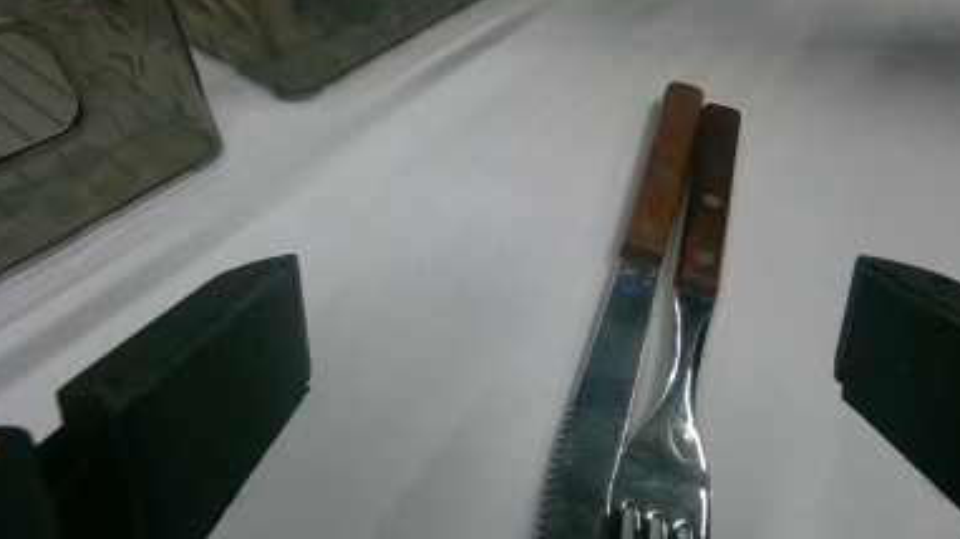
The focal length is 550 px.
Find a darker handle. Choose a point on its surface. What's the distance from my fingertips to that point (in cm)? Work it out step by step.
Where the fingertips would meet: at (568, 272), depth ≈ 11.4 cm
Darker handle: at (656, 205), depth ≈ 18.2 cm
Forward = object depth − fingertip depth = 18.2 − 11.4 = 6.8 cm
Right of the fingertips ≈ 3.5 cm
Down from the fingertips ≈ -1.8 cm
Distance = √(forward² + right² + down²) = √(6.8² + 3.5² + (-1.8)²) = 7.9 cm
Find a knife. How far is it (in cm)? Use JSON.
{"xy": [575, 502], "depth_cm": 12.4}
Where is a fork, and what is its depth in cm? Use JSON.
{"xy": [661, 487], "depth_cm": 13.0}
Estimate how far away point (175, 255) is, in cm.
16.0
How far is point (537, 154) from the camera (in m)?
0.208
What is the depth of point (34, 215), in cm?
14.5
